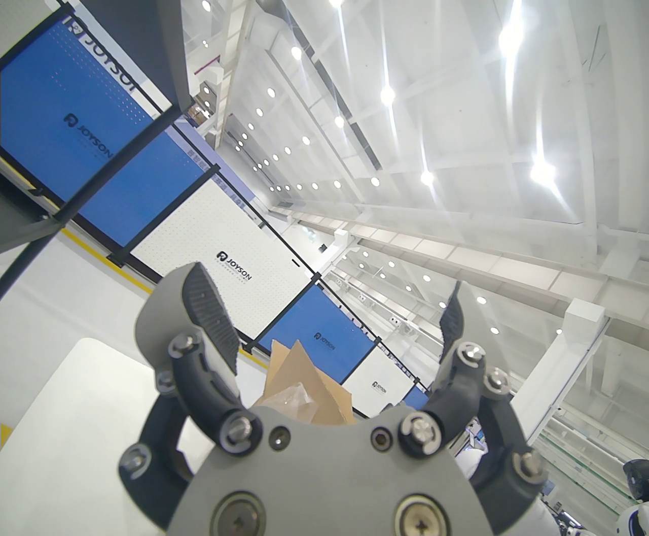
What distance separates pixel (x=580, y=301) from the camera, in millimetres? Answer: Around 5784mm.
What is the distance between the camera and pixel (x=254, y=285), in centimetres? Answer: About 253.4cm.
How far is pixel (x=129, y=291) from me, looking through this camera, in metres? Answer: Its depth is about 1.796m.
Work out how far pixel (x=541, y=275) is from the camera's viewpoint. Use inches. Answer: 277.8in.
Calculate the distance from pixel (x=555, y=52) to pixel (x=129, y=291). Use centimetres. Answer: 755.8cm
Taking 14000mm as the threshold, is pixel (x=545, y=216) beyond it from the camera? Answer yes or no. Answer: No
